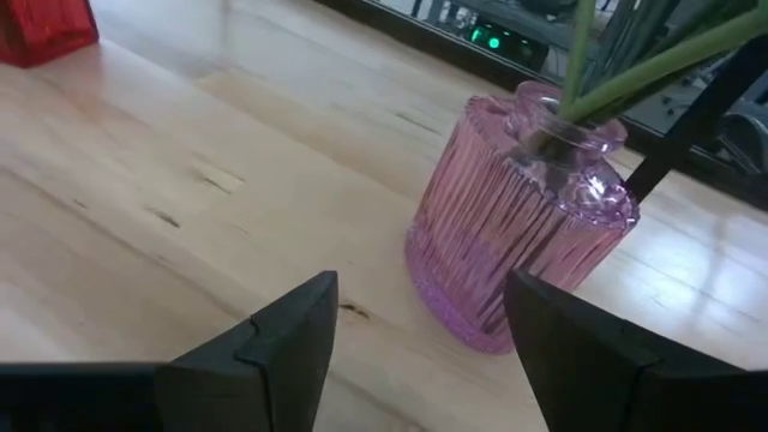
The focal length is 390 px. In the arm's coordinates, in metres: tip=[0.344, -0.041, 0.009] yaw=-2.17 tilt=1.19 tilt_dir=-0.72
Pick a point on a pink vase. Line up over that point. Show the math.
Pink vase: pixel (516, 216)
Going straight down, the gripper lands at: (387, 342)
Error right in the picture: about 0.023 m
Error up in the picture: about 0.014 m
Picture right, in the arm's axes = (cos(yaw), sin(yaw)) = (cos(-2.17), sin(-2.17)) = (-0.564, -0.826)
Picture up, in the arm's axes = (-sin(yaw), cos(yaw)) = (0.826, -0.564)
Move = error right * picture right + error up * picture up = 0.023 * (-0.564, -0.826) + 0.014 * (0.826, -0.564) = (-0.001, -0.027) m
Goal = tip + move = (0.344, -0.041) + (-0.001, -0.027) = (0.343, -0.068) m
Length of the move = sqrt((-0.001)^2 + (-0.027)^2) = 0.027 m
Already lined up (within 0.02 m)? 0.027 >= 0.02, so no
